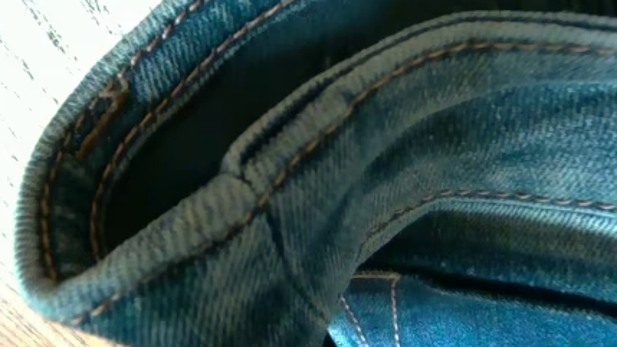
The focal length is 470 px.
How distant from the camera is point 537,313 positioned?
0.10m

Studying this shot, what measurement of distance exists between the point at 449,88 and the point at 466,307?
54 millimetres

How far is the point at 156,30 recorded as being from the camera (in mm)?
70

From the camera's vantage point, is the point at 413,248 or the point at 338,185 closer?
the point at 338,185

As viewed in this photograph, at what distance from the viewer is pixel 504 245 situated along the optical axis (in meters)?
0.10

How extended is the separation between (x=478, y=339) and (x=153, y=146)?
8.3 cm

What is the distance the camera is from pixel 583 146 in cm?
7.9

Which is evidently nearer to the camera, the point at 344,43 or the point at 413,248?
the point at 344,43

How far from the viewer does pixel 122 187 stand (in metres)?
0.08

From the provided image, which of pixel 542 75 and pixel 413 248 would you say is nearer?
pixel 542 75

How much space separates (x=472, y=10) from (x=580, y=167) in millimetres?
34

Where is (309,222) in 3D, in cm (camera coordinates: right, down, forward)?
(0.0, 0.7, 6.9)

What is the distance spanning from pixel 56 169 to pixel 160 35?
30 millimetres

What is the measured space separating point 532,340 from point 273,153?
81 mm

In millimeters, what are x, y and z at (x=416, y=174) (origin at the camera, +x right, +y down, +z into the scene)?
(19, 0, 83)

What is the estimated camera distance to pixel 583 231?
90 mm

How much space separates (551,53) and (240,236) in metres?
0.05

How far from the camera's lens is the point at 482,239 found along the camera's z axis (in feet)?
0.31

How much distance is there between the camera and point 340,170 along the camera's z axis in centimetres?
7.1

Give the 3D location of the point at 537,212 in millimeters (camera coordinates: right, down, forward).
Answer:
(41, 7, 89)

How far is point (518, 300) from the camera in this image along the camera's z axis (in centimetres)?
10.3
